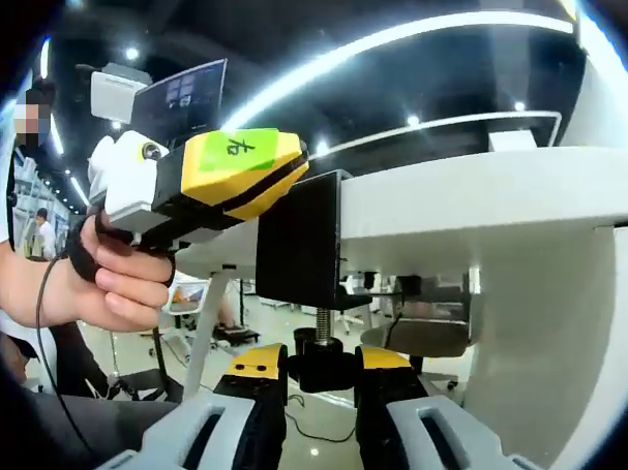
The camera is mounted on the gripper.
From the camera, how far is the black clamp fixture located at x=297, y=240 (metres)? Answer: 0.093 metres
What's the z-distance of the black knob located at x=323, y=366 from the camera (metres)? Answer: 0.091 metres
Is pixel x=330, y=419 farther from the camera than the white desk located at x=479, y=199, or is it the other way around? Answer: pixel x=330, y=419
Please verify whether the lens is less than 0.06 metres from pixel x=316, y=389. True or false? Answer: false
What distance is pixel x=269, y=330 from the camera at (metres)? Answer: 2.154 metres
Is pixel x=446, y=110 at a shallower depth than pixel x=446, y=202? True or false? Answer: false
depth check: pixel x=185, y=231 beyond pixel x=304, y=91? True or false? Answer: false
